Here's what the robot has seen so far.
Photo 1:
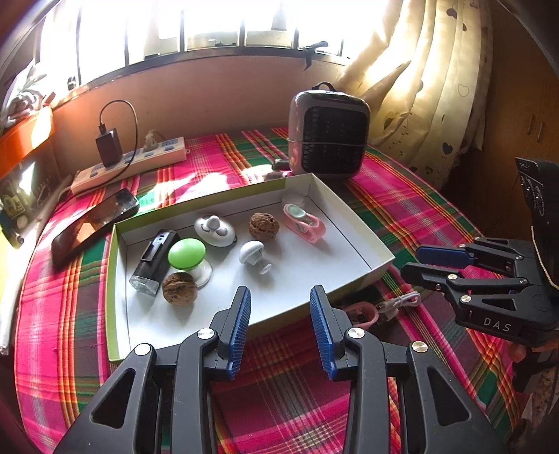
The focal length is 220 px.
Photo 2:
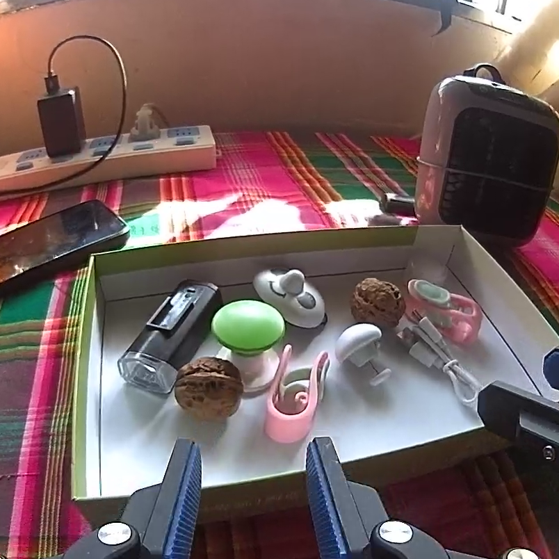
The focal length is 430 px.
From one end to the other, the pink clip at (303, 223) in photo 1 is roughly 1.9 inches.
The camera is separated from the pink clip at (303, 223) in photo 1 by 8.5 inches.
